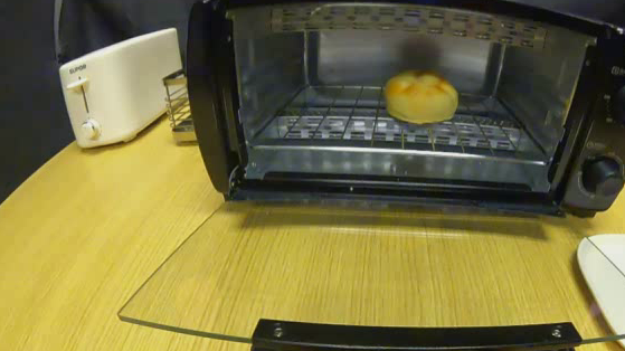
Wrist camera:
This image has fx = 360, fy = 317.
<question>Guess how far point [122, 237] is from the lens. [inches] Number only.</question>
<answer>11.2</answer>
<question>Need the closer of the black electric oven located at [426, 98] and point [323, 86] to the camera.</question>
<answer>black electric oven located at [426, 98]</answer>
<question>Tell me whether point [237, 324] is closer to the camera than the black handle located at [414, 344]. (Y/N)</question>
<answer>N.</answer>
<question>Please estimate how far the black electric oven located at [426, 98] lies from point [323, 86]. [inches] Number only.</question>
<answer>6.2</answer>
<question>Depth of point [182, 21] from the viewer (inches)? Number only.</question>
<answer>24.7</answer>
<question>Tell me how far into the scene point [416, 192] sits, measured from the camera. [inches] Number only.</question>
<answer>10.1</answer>
